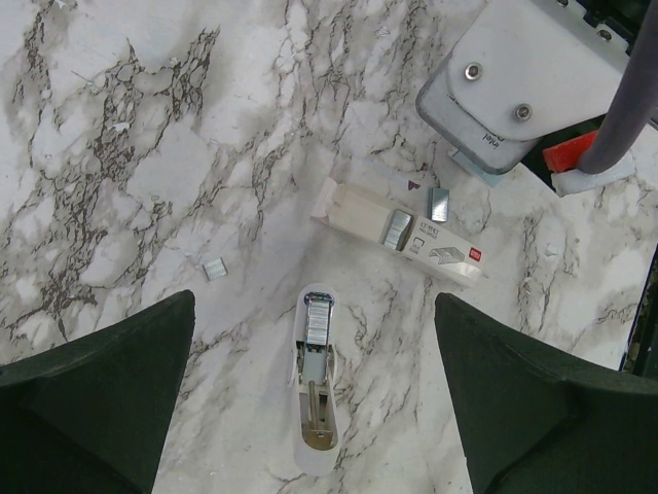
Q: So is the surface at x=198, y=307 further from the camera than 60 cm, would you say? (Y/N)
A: N
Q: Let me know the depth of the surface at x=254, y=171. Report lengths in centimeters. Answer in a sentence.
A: Its depth is about 26.8 cm.
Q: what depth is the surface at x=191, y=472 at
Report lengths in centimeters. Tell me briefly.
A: Looks like 24.5 cm.
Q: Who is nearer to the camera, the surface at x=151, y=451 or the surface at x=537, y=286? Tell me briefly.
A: Should be the surface at x=151, y=451.
